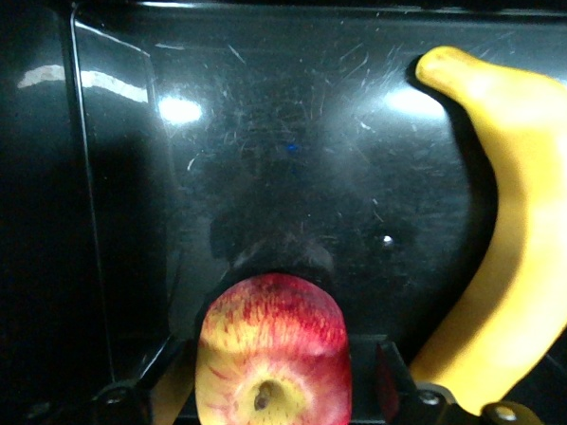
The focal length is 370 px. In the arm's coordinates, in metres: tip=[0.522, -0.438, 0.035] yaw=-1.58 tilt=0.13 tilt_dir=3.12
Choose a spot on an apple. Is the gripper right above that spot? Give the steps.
Apple: at (273, 360)
Where the gripper would land: (283, 366)
Offset right in the picture ≈ -0.001 m
Offset up in the picture ≈ 0.024 m
Picture right, in the arm's axes = (cos(yaw), sin(yaw)) = (cos(-1.58), sin(-1.58)) = (-0.009, -1.000)
Picture up, in the arm's axes = (-sin(yaw), cos(yaw)) = (1.000, -0.009)
Move = offset right · picture right + offset up · picture up = -0.001 · (-0.009, -1.000) + 0.024 · (1.000, -0.009) = (0.024, 0.001) m
New position = tip + move = (0.522, -0.438) + (0.024, 0.001) = (0.546, -0.437) m
Distance to move = √(0.024² + 0.001²) = 0.024 m
Lined up (within 0.02 m)? 0.024 ≥ 0.02, so no
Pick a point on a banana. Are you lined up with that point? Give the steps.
Banana: at (531, 233)
Where the gripper would land: (283, 366)
Offset right in the picture ≈ 0.103 m
Offset up in the picture ≈ 0.059 m
Picture right, in the arm's axes = (cos(yaw), sin(yaw)) = (cos(-1.58), sin(-1.58)) = (-0.009, -1.000)
Picture up, in the arm's axes = (-sin(yaw), cos(yaw)) = (1.000, -0.009)
Move = offset right · picture right + offset up · picture up = 0.103 · (-0.009, -1.000) + 0.059 · (1.000, -0.009) = (0.058, -0.104) m
New position = tip + move = (0.522, -0.438) + (0.058, -0.104) = (0.580, -0.542) m
Distance to move = √(0.058² + (-0.104)²) = 0.119 m
Lined up (within 0.02 m)? 0.119 ≥ 0.02, so no
